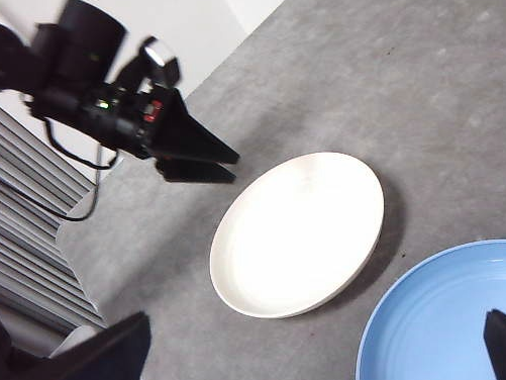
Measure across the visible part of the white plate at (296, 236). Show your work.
True span: about 19.6 cm
Edge pixels: (228, 305), (367, 165)
Span in the image = sqrt((367 - 228)^2 + (305 - 165)^2) = 197 px
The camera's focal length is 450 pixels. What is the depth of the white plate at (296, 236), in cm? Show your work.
Depth = focal length * true span / span in the image = 450 * 19.6 / 197 = 44.8 cm
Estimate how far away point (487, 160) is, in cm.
43.7
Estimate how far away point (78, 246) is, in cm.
68.1
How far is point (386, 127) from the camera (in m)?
0.53
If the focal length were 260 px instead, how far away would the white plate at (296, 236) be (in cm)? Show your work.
Depth = focal length * true span / span in the image = 260 * 19.6 / 197 = 25.9 cm
